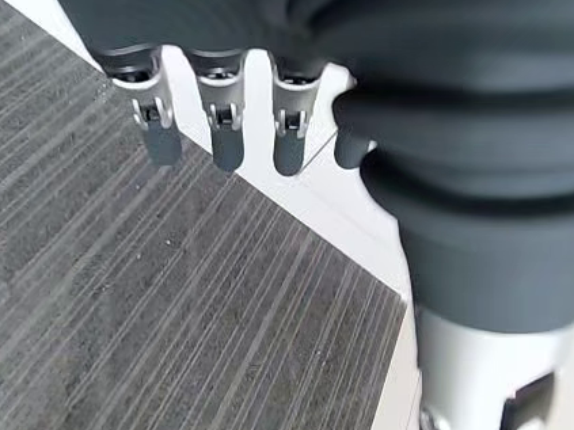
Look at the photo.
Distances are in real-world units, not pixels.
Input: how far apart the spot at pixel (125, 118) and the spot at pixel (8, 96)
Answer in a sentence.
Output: Measured point to point, the spot at pixel (125, 118) and the spot at pixel (8, 96) are 0.179 m apart.
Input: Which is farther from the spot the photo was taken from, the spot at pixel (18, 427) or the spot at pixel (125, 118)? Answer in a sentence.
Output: Checking the spot at pixel (18, 427) against the spot at pixel (125, 118), the farther from the camera turns out to be the spot at pixel (125, 118).
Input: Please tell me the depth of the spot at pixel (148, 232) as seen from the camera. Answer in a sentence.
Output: The spot at pixel (148, 232) lies at roughly 0.711 m from the camera.
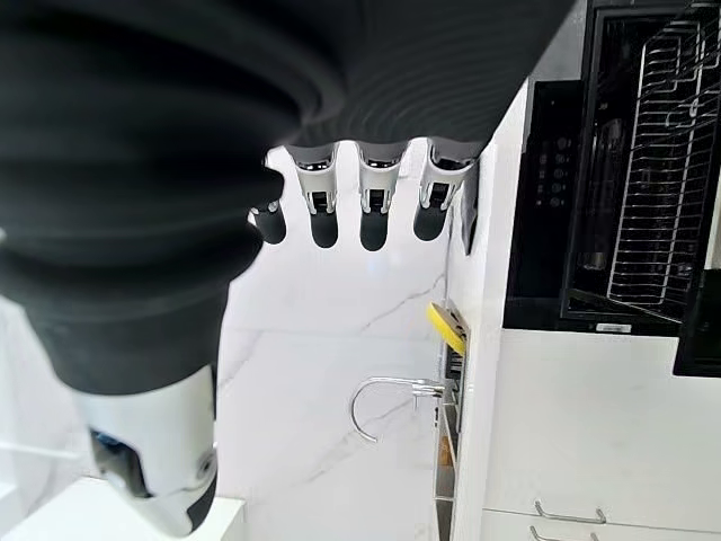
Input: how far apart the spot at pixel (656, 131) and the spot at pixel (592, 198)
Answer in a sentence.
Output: Measured point to point, the spot at pixel (656, 131) and the spot at pixel (592, 198) are 0.141 m apart.
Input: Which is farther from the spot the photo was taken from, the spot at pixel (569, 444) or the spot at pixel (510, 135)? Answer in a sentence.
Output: Checking the spot at pixel (569, 444) against the spot at pixel (510, 135), the farther from the camera turns out to be the spot at pixel (569, 444).
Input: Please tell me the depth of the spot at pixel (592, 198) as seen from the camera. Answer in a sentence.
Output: The spot at pixel (592, 198) lies at roughly 0.614 m from the camera.
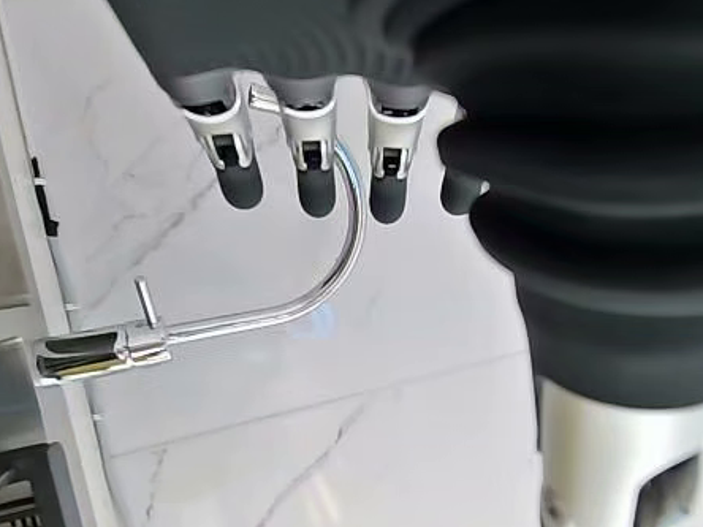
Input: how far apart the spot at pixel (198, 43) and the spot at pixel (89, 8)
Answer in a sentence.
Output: Measured point to point, the spot at pixel (198, 43) and the spot at pixel (89, 8) are 0.581 m apart.
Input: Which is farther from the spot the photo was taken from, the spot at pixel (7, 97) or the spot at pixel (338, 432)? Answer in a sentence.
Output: Checking the spot at pixel (7, 97) against the spot at pixel (338, 432), the farther from the camera turns out to be the spot at pixel (338, 432).
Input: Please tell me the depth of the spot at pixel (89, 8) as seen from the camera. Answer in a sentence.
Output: The spot at pixel (89, 8) lies at roughly 0.558 m from the camera.
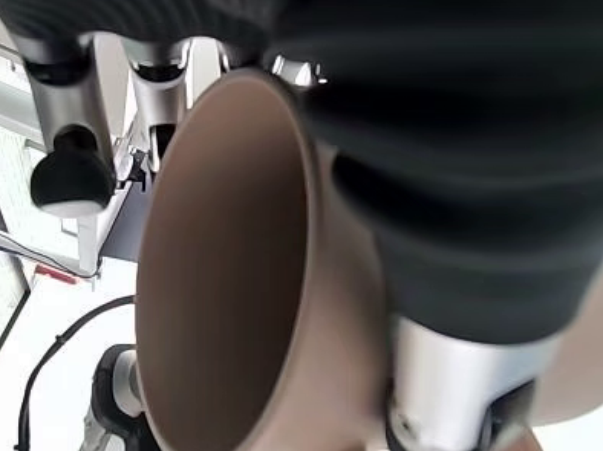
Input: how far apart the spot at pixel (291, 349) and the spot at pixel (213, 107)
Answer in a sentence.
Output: Measured point to point, the spot at pixel (291, 349) and the spot at pixel (213, 107) are 0.064 m apart.
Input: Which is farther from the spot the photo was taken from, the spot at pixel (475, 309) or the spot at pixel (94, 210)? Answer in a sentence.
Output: Checking the spot at pixel (475, 309) against the spot at pixel (94, 210), the farther from the camera turns out to be the spot at pixel (94, 210).
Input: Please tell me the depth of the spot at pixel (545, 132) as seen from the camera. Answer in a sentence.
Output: The spot at pixel (545, 132) lies at roughly 0.048 m from the camera.
